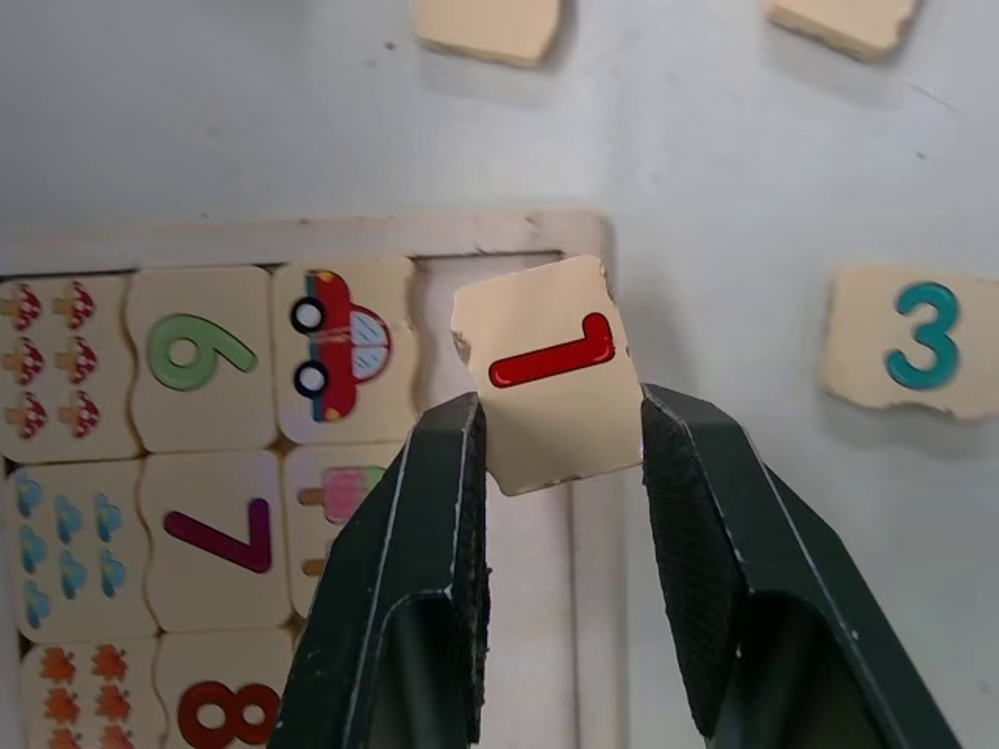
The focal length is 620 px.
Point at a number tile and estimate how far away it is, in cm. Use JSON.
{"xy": [539, 334], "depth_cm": 9.9}
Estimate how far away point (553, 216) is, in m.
0.12
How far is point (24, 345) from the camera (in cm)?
12.2
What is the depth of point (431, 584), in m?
0.06
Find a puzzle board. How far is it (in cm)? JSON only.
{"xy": [195, 334], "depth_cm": 12.1}
